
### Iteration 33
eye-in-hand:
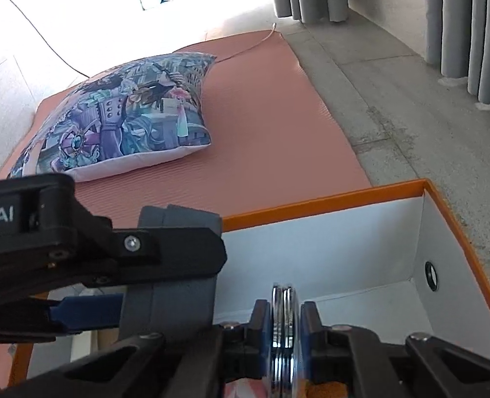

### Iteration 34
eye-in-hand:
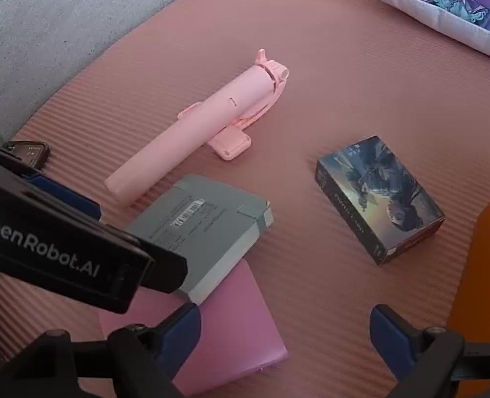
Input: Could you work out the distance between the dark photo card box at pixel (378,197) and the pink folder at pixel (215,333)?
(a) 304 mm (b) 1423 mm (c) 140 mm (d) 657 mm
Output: c
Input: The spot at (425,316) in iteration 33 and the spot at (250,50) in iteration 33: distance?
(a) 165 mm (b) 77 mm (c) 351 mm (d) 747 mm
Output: d
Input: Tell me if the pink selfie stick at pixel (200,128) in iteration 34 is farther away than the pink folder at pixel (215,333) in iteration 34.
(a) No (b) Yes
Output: b
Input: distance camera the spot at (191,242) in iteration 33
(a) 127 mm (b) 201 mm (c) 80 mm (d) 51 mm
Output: a
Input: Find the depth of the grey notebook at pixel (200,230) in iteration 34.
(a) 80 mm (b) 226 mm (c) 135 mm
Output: b
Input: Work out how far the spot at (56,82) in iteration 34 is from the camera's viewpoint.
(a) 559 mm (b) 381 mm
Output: b
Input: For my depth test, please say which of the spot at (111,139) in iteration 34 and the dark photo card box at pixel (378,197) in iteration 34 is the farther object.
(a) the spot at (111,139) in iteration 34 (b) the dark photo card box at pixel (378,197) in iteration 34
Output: a
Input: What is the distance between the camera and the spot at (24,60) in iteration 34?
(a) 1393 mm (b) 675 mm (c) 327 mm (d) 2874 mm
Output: c
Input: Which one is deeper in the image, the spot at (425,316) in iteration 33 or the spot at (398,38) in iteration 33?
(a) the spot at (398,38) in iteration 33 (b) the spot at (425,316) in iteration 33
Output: a
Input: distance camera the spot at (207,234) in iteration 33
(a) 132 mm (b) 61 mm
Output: a
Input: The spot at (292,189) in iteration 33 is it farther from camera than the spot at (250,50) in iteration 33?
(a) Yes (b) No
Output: b
